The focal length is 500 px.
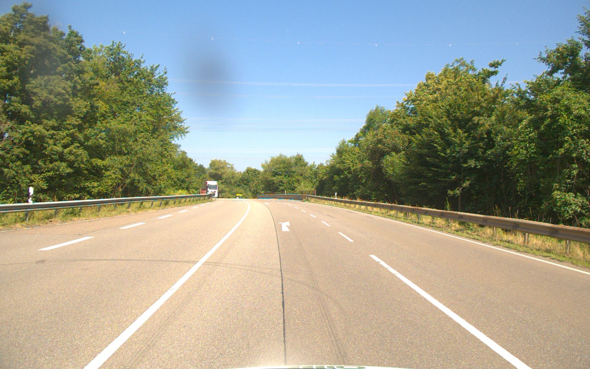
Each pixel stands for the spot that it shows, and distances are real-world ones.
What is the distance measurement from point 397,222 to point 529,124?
6.65 metres

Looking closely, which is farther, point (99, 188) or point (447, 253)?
point (99, 188)

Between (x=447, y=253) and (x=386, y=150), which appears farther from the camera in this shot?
(x=386, y=150)

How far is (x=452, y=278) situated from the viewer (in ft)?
27.8

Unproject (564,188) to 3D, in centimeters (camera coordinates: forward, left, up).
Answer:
(1910, -1020, -27)

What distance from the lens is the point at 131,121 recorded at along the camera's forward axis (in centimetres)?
4342

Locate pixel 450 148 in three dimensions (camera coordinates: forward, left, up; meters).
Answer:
(30.16, -9.14, 1.93)

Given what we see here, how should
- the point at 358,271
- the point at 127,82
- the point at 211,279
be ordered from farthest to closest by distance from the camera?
the point at 127,82 > the point at 358,271 > the point at 211,279

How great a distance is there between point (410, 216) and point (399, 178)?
14.2 m

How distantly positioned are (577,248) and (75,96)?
36.0 metres

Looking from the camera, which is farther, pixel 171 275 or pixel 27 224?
pixel 27 224

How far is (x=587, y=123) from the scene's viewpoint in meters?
18.0

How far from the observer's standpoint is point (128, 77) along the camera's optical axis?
159ft

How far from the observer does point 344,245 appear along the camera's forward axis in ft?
43.7

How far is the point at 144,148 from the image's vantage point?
45.8 metres

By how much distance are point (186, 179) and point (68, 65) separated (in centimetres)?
2927

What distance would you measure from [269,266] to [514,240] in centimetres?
817

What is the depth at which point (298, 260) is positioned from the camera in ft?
33.6

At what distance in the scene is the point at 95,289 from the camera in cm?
713

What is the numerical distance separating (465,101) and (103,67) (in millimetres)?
35689

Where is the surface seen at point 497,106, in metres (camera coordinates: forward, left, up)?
(28.36, -11.29, 4.08)

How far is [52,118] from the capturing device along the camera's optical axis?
3600 centimetres

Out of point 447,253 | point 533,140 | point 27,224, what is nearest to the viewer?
point 447,253
